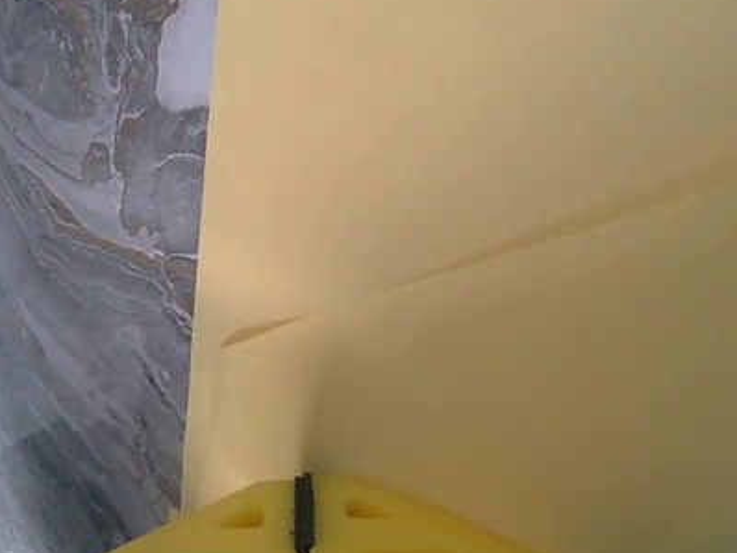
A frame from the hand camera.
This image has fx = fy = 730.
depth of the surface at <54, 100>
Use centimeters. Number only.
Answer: 11.4
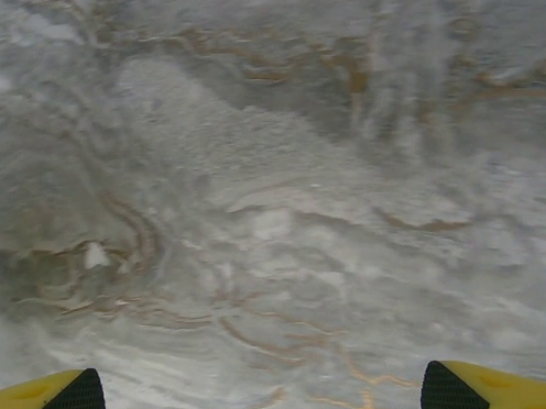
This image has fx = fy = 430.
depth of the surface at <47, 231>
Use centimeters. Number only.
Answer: 30.6
